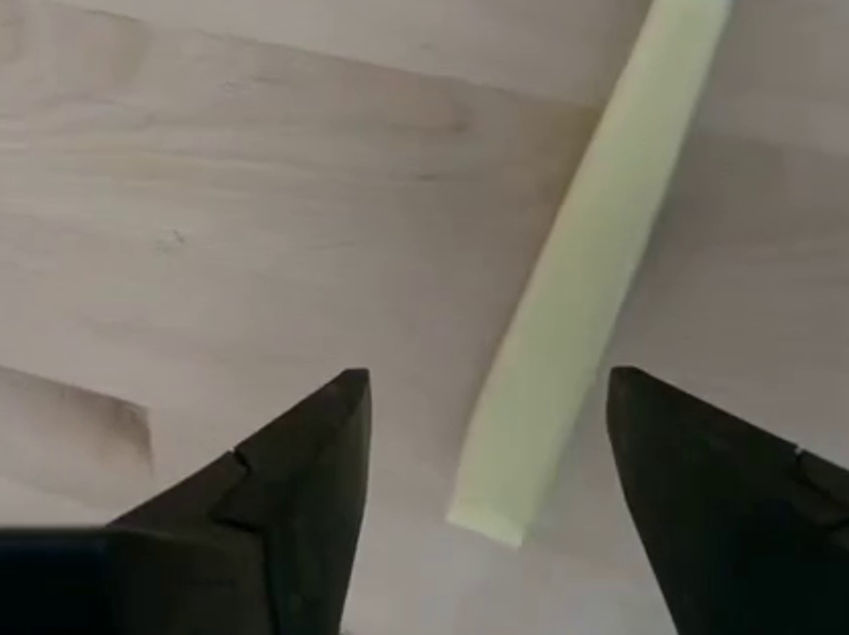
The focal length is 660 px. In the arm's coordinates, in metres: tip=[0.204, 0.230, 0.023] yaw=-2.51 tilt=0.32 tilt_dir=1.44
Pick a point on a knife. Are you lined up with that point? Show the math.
Knife: pixel (585, 278)
Spot straight below the gripper: (504, 318)
Gap right in the picture ≈ 0.014 m
Gap up in the picture ≈ 0.014 m
Picture right, in the arm's axes = (cos(yaw), sin(yaw)) = (cos(-2.51), sin(-2.51)) = (-0.807, -0.590)
Picture up, in the arm's axes = (-sin(yaw), cos(yaw)) = (0.590, -0.807)
Move = gap right * picture right + gap up * picture up = 0.014 * (-0.807, -0.590) + 0.014 * (0.590, -0.807) = (-0.003, -0.020) m
Goal = tip + move = (0.204, 0.230) + (-0.003, -0.020) = (0.201, 0.210) m
Distance to move = sqrt((-0.003)^2 + (-0.020)^2) = 0.02022 m
Lined up (within 0.02 m)? 0.02022 >= 0.02, so no
